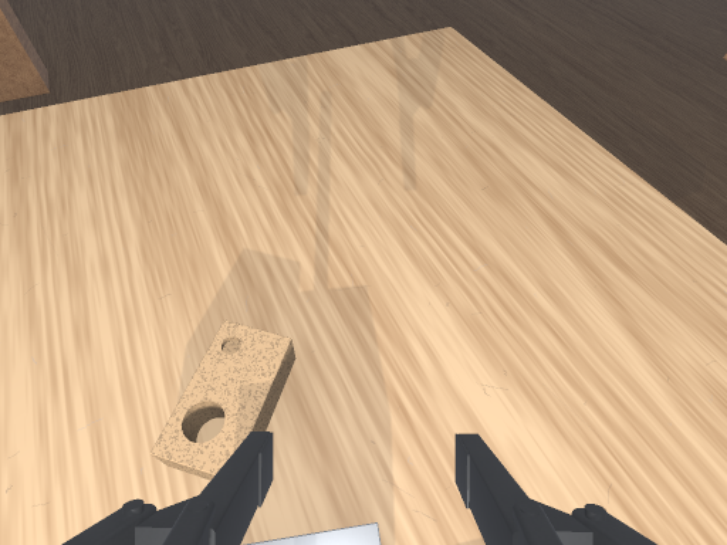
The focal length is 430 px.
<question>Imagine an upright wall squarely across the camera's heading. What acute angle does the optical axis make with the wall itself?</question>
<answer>36°</answer>
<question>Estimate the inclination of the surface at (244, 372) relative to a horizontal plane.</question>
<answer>0°</answer>
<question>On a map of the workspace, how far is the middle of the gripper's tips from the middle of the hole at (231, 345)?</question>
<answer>3.9 in</answer>
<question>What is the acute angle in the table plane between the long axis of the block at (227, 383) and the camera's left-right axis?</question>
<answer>74°</answer>
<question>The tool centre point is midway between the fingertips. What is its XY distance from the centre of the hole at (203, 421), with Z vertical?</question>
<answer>3.2 in</answer>
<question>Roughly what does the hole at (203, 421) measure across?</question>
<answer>0.8 in</answer>
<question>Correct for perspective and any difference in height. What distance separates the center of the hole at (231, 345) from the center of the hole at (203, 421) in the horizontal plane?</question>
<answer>1.7 in</answer>
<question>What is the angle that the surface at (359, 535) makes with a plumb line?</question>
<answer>90°</answer>
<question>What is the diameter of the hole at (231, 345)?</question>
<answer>0.4 in</answer>
